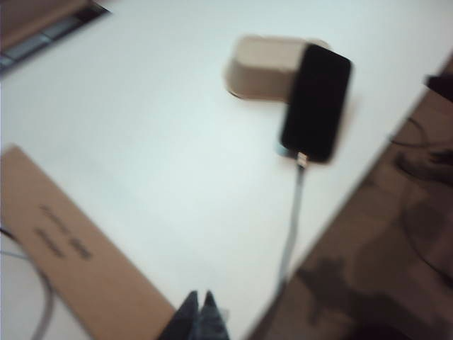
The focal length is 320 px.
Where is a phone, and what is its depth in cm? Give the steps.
Position in the image: (316, 99)
Edges: (290, 97), (341, 109)
Span in pixels = √((341 − 290)² + (109 − 97)²) = 52 px
Real span ≈ 7.8 cm
Distance = focal length × real span / span in pixels = 320 × 7.8 / 52 = 48.0 cm
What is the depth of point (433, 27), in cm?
62.3
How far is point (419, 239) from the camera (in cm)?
110.3
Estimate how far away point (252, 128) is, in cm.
49.6
